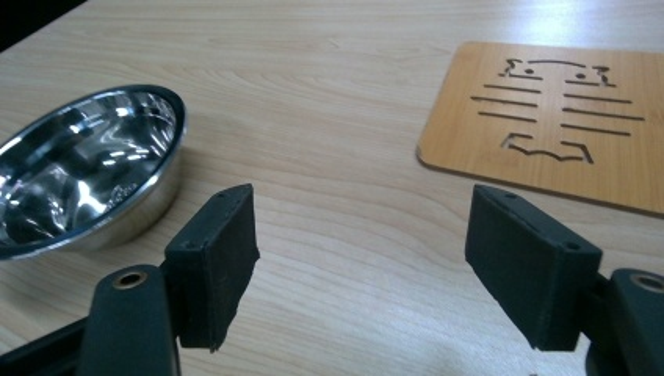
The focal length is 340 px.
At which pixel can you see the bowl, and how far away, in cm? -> [74, 168], 24.0 centimetres
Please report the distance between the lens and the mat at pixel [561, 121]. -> 20.7 centimetres
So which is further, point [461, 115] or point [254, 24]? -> point [254, 24]
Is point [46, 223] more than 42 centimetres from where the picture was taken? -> no
